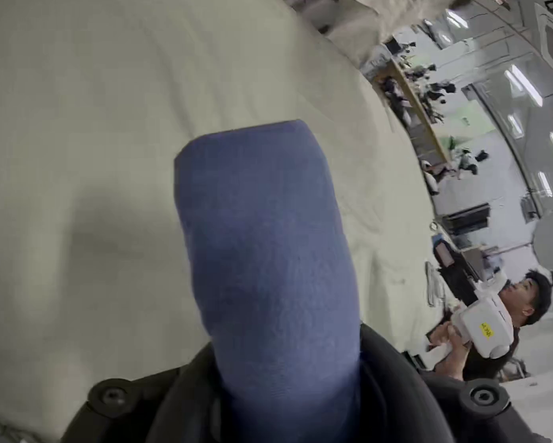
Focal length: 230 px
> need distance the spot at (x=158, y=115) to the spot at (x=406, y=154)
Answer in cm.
109.8
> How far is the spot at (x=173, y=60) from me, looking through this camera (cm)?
21.2
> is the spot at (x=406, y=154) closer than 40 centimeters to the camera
No
